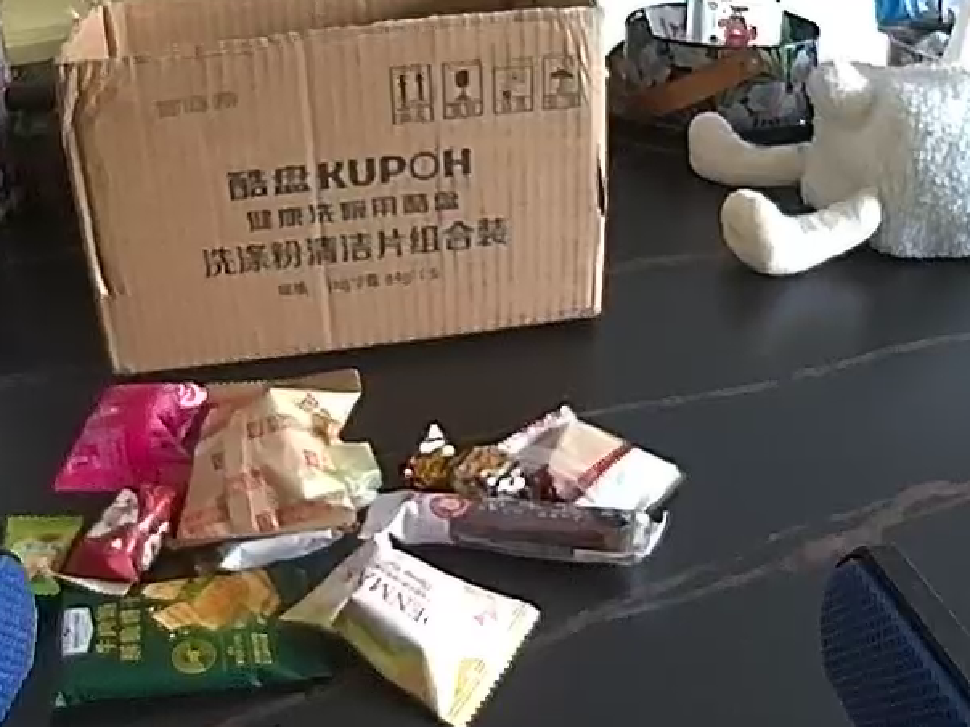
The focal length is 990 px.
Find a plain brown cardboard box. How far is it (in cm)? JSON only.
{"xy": [252, 142], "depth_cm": 40.4}
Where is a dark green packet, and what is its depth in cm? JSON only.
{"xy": [199, 634], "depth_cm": 29.7}
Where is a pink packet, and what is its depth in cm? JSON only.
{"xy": [137, 438], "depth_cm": 36.7}
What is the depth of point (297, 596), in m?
0.322
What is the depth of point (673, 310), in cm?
48.3
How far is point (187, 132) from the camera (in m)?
0.397
